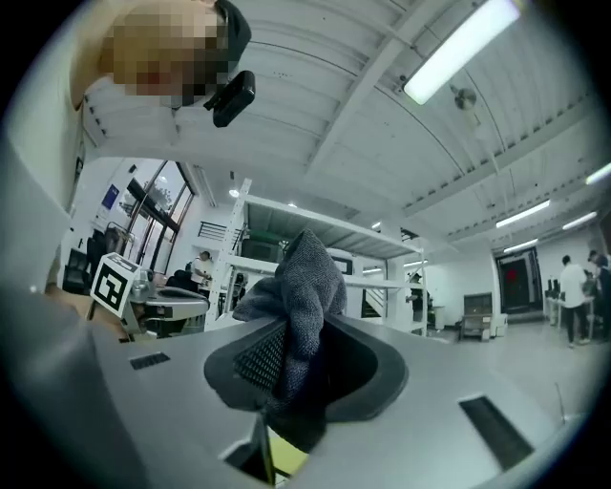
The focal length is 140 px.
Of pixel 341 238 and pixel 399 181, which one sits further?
pixel 399 181

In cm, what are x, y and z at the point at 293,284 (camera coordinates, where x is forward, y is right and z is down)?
(10.3, -1.0, 2.9)

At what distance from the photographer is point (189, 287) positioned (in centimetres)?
181.6

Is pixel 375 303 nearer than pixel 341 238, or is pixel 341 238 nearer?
pixel 341 238

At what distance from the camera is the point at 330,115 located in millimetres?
1127

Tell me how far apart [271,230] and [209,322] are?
97.2 centimetres

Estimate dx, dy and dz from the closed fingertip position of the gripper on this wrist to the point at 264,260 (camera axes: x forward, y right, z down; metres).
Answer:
(0.851, -0.277, 0.054)

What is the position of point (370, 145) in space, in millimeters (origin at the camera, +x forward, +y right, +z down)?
(1383, 735, -1132)

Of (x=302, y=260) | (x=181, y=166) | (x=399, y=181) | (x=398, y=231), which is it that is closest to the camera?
(x=302, y=260)

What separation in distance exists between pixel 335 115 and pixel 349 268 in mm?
1431

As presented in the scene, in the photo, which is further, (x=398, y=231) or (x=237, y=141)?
(x=398, y=231)

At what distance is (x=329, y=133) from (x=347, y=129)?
284 mm

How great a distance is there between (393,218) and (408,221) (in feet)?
1.414

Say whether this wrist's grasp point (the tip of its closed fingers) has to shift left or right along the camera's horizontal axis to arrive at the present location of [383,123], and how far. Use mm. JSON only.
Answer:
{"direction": "right", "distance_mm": 780}

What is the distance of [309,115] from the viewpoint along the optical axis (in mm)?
1154

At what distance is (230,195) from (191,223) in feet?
7.166

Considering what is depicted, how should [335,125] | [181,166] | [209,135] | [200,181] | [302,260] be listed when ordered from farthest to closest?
1. [200,181]
2. [181,166]
3. [209,135]
4. [335,125]
5. [302,260]

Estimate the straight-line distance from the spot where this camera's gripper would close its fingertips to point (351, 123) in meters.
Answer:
1.742

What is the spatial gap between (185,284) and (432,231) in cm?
487.4

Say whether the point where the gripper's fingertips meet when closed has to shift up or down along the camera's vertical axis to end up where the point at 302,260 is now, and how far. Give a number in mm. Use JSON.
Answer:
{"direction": "up", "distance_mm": 41}

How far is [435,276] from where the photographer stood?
372.6 centimetres

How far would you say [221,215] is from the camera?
21.631 feet

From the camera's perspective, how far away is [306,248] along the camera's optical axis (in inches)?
4.52

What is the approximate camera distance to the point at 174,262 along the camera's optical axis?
4597 mm

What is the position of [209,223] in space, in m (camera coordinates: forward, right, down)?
(6.342, -4.809, -1.020)

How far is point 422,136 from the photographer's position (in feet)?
3.538

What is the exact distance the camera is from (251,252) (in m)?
0.934
